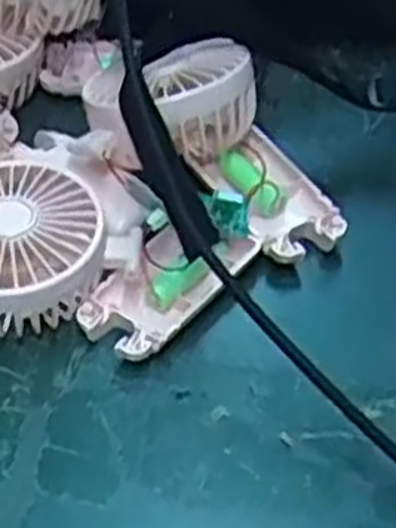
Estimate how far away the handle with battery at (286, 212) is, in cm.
46.8
